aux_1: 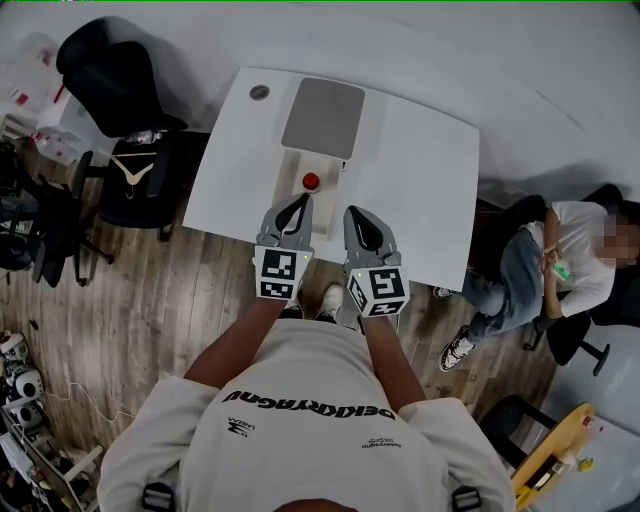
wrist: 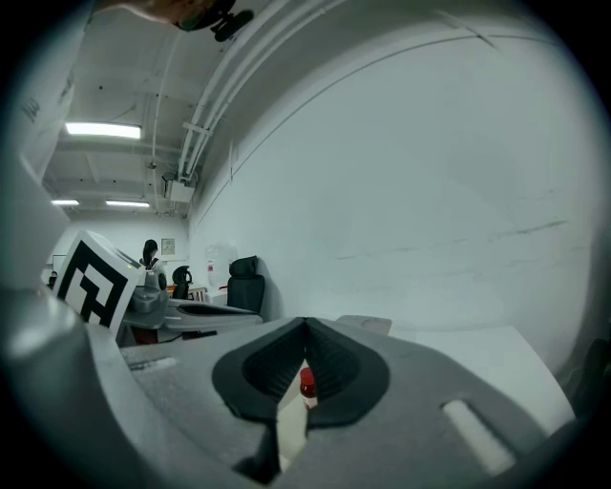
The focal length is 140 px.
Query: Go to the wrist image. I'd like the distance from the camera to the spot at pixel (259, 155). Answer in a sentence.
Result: The estimated depth of the spot at pixel (259, 155) from the camera is 1107mm.
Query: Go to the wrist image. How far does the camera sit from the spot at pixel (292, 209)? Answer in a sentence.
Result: The estimated depth of the spot at pixel (292, 209) from the camera is 838mm.
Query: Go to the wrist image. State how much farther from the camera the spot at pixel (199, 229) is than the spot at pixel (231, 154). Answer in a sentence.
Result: The spot at pixel (199, 229) is more remote from the camera than the spot at pixel (231, 154) by 1123mm.
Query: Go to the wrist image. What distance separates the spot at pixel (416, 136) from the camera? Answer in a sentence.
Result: The camera's distance to the spot at pixel (416, 136) comes out to 403mm.
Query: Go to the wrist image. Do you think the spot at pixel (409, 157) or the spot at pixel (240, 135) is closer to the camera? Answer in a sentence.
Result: Between the spot at pixel (409, 157) and the spot at pixel (240, 135), the one that comes first in depth is the spot at pixel (409, 157).
